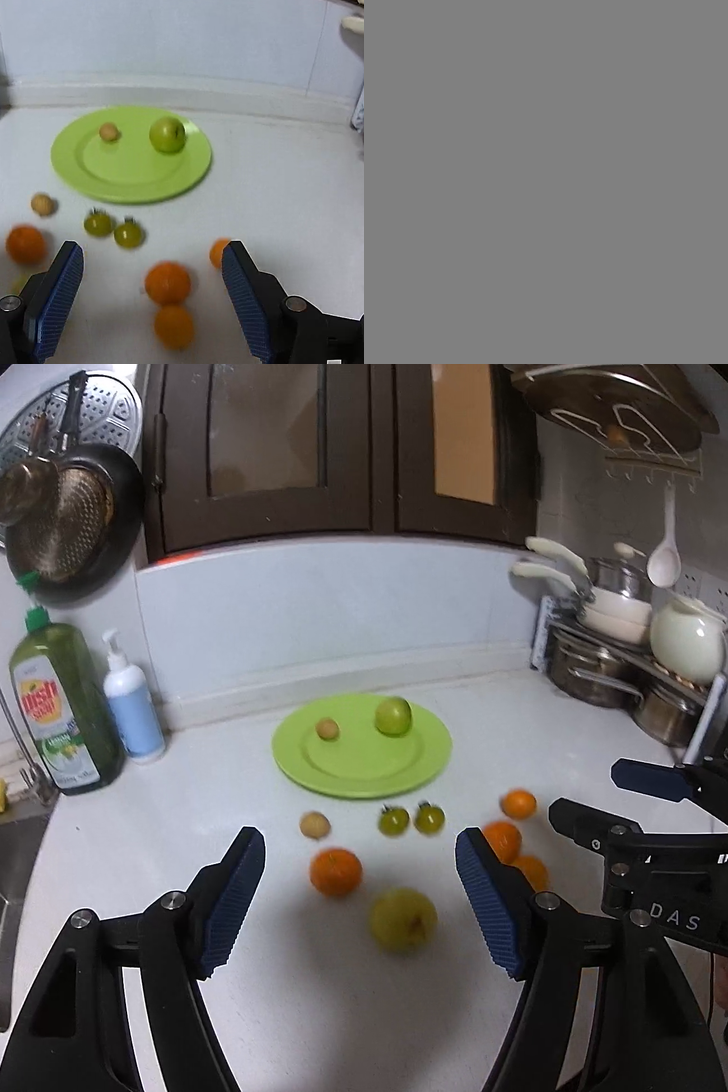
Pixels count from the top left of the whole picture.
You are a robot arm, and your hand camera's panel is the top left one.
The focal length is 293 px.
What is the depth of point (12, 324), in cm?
6.5
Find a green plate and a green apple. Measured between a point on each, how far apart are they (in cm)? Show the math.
Green plate: at (77, 169), depth ≈ 37.0 cm
Green apple: at (167, 135), depth ≈ 38.9 cm
Gap in the image plane ≈ 12.5 cm
Depth gap = 38.9 - 37.0 = 1.9 cm
Distance = sqrt(gap in the image plane^2 + depth gap^2) = sqrt(12.5^2 + 1.9^2) = 12.6 cm
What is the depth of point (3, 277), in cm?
25.4
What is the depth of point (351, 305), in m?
0.230
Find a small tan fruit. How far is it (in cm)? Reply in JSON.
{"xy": [109, 131], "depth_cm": 42.2}
